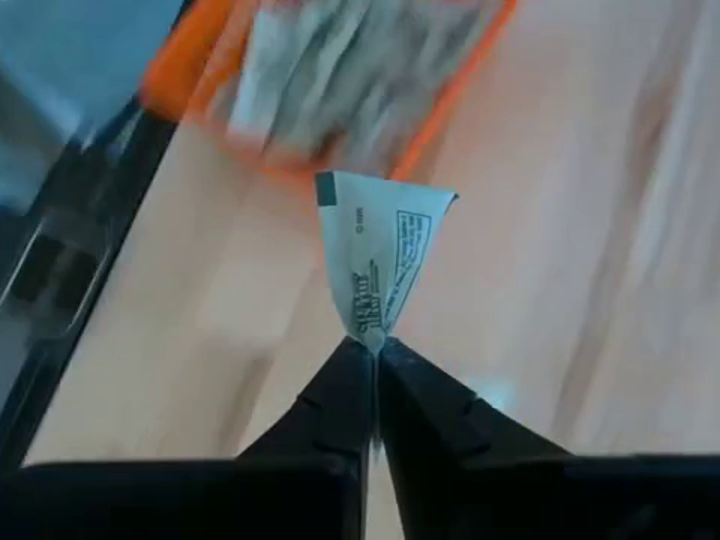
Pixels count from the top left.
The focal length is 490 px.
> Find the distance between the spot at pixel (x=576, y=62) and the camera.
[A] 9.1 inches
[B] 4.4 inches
A
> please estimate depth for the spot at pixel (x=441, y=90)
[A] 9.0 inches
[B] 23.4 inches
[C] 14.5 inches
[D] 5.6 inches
A
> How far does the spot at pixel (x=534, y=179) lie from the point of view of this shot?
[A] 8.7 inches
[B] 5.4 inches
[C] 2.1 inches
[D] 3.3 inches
A
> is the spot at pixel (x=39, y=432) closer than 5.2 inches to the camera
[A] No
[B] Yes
A
